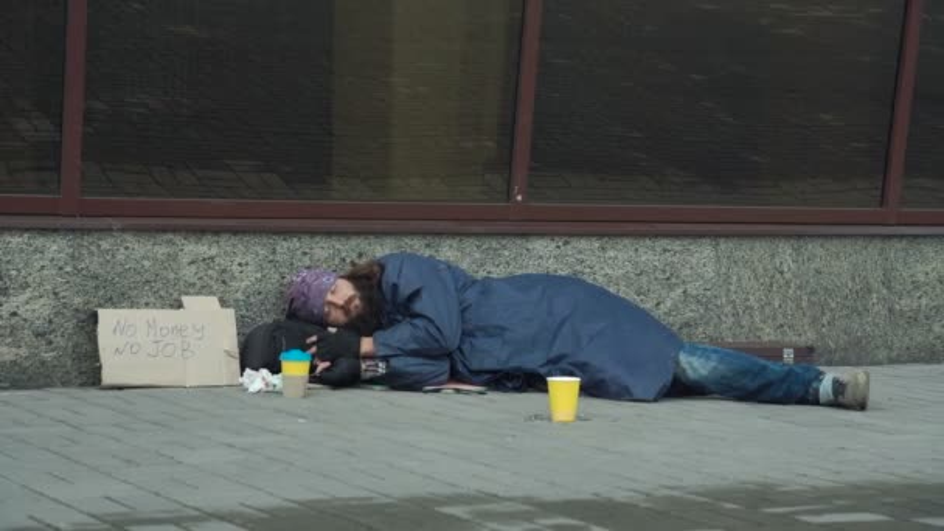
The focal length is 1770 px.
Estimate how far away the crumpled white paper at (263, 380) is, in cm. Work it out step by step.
Opposite edges: (239, 380), (281, 380)
True size ~ 19.3 cm
Size in pixels = 281 - 239 = 42 px
Depth = focal length * true size / size in pixels = 1770 * 19.3 / 42 = 813.4 cm
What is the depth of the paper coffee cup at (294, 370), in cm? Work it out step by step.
Opposite edges: (295, 348), (295, 397)
True size ~ 21.7 cm
Size in pixels = 397 - 348 = 49 px
Depth = focal length * true size / size in pixels = 1770 * 21.7 / 49 = 783.9 cm
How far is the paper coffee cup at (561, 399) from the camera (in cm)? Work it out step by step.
Opposite edges: (563, 376), (563, 422)
True size ~ 19.3 cm
Size in pixels = 422 - 376 = 46 px
Depth = focal length * true size / size in pixels = 1770 * 19.3 / 46 = 742.6 cm
